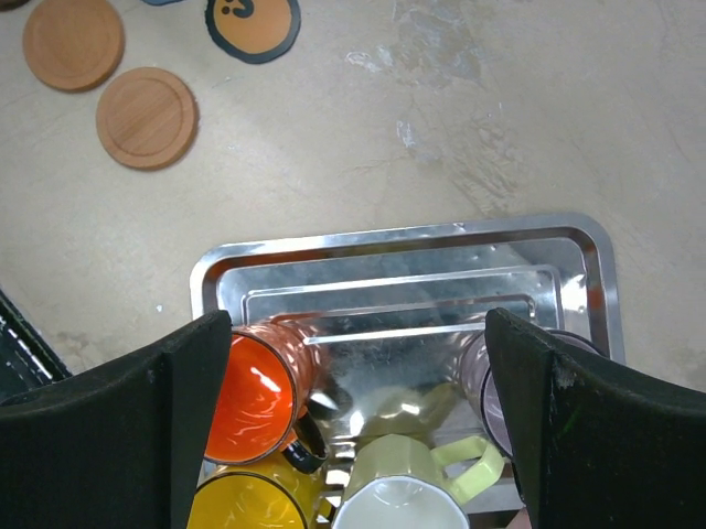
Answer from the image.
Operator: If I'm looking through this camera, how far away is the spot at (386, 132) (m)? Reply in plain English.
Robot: The z-distance from the camera to the spot at (386, 132) is 0.371 metres.
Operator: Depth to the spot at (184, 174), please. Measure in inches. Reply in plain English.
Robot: The estimated depth of the spot at (184, 174) from the camera is 14.9 inches.
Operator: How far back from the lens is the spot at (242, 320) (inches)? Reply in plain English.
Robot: The depth of the spot at (242, 320) is 14.6 inches.
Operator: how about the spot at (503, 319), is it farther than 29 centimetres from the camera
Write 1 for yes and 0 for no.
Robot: 0
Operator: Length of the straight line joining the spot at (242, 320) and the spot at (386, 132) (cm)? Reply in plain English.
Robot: Measured in 3D, the distance from the spot at (242, 320) to the spot at (386, 132) is 20.3 centimetres.
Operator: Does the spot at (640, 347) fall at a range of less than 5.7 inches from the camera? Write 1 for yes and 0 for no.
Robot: 0
